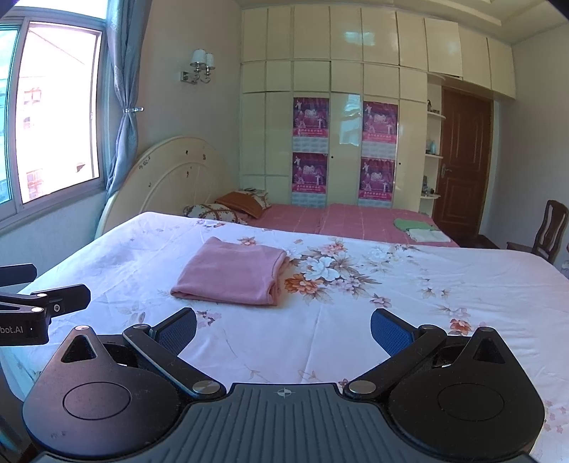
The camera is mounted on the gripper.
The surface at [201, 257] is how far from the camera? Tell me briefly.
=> The surface at [201, 257] sits about 0.67 meters away.
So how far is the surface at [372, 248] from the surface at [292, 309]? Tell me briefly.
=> About 0.40 meters.
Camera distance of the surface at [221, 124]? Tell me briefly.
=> The camera is 2.26 meters from the surface at [221, 124].
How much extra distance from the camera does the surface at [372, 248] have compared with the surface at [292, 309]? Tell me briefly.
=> Roughly 0.28 meters farther from the camera.
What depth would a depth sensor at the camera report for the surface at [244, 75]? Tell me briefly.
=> 2.42 meters or so.
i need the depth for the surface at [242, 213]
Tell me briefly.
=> About 2.05 meters from the camera.
